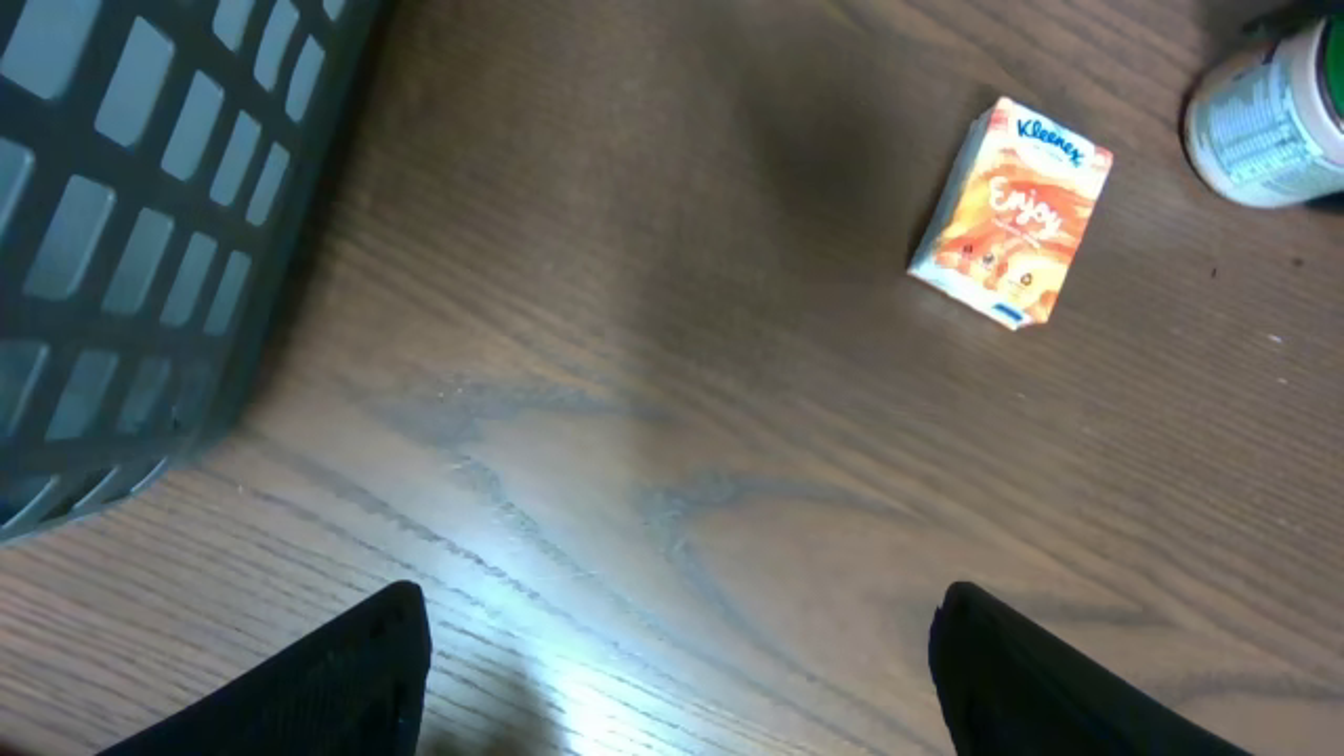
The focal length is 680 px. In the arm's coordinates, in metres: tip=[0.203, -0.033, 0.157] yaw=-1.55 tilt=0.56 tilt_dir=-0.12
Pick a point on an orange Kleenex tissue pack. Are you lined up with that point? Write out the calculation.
Orange Kleenex tissue pack: at (1011, 215)
Spot straight below the gripper: (635, 509)
Gap right in the picture ≈ 0.135 m
Gap up in the picture ≈ 0.110 m
Picture right, in the arm's axes = (cos(yaw), sin(yaw)) = (cos(-1.55), sin(-1.55)) = (0.021, -1.000)
Picture up, in the arm's axes = (-sin(yaw), cos(yaw)) = (1.000, 0.021)
Move = gap right × picture right + gap up × picture up = 0.135 × (0.021, -1.000) + 0.110 × (1.000, 0.021) = (0.113, -0.133) m
New position = tip + move = (0.203, -0.033) + (0.113, -0.133) = (0.316, -0.166) m
Length of the move = √(0.113² + (-0.133)²) = 0.175 m
Lined up (within 0.02 m)? 0.175 ≥ 0.02, so no
